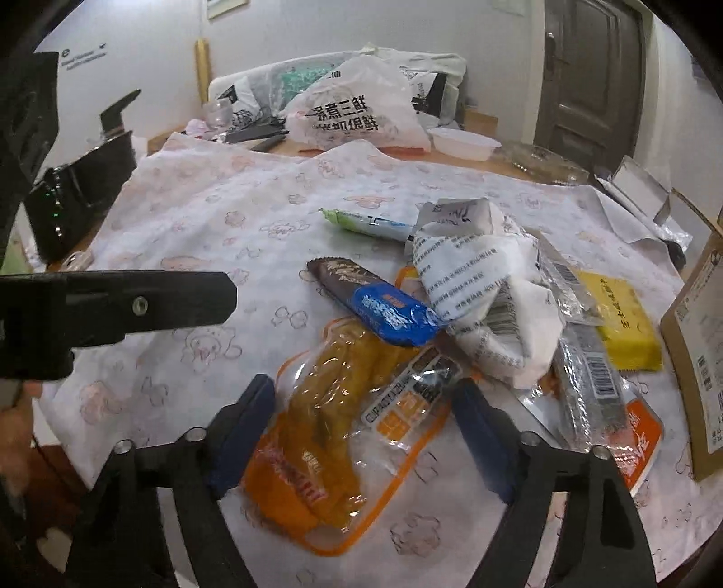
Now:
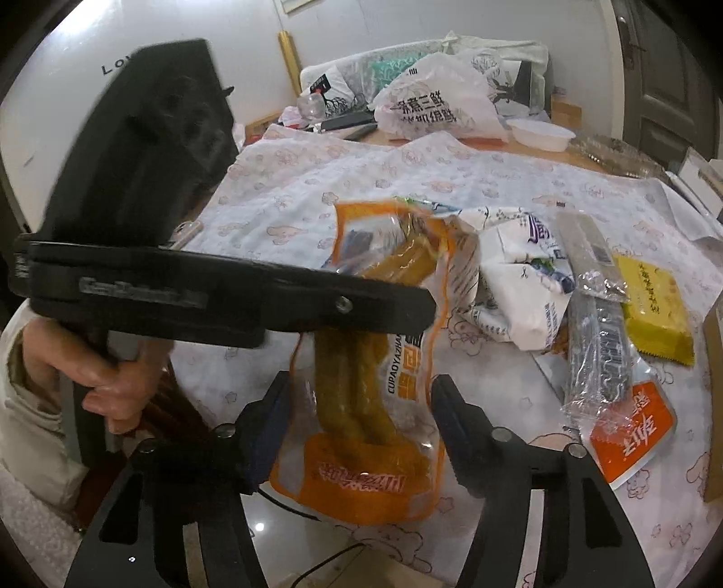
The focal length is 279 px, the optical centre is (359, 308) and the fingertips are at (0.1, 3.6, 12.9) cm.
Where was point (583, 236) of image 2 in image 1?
[541, 253]
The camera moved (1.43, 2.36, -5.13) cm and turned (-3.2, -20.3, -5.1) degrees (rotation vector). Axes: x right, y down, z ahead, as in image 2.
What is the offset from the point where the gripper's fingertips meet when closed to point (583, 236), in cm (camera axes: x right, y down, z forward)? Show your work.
Match in image 1: (541, 253)
Lens distortion: too large to triangulate
Depth ~ 17.6 cm
Right of the camera ~ 19.3 cm
Down from the camera ~ -6.2 cm
From the fingertips = (right, down, depth) - fingertips = (19.3, -6.2, 17.6) - (0.1, 3.6, 12.9) = (19.2, -9.8, 4.7) cm
Between the fingers? no
